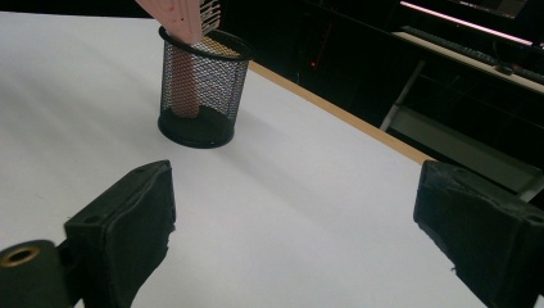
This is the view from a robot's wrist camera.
- Tell me the distance from the viewpoint to the cup near x=199, y=90. (Unit: metres)
- 0.25 meters.
- What's the range from the camera to the point at x=314, y=100, in metres?
- 0.54 meters.
- The point at x=289, y=18 — depth, in metres?
- 1.61 meters.
- Which is closest to the camera between the point at x=304, y=58 and the point at x=187, y=84?
- The point at x=187, y=84.
- How far do you reckon the cup near x=199, y=90 is from the point at x=187, y=84, in metres?
- 0.01 meters.
- What's the depth of the point at x=286, y=202 in this frame, in metres?
- 0.26 meters.
- Camera-to-point at x=202, y=60 range, in metres?
- 0.23 meters.
